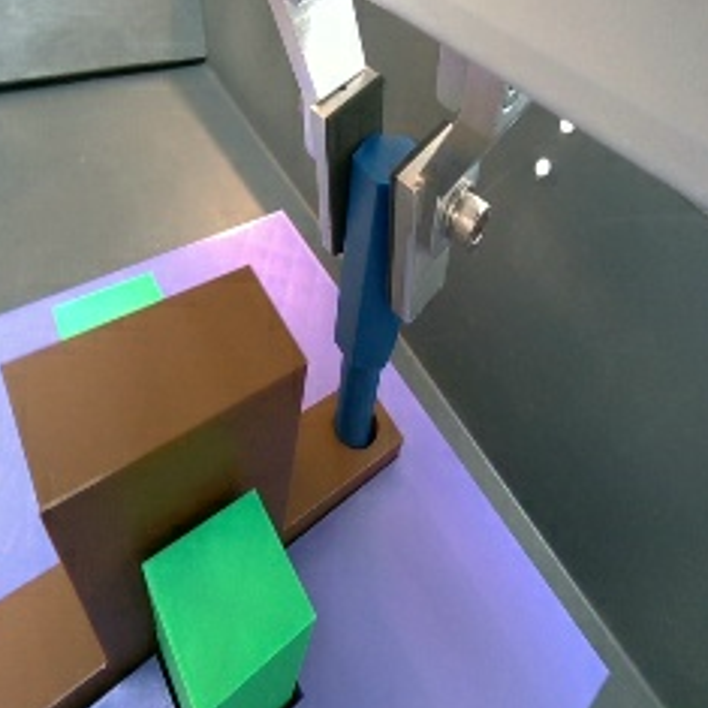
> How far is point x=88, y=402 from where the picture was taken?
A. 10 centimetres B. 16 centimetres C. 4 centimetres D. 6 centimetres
A
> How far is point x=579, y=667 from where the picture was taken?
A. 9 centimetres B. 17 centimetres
B
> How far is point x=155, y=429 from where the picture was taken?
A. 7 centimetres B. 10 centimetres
B
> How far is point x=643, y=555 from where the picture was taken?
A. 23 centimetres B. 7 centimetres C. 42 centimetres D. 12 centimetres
A
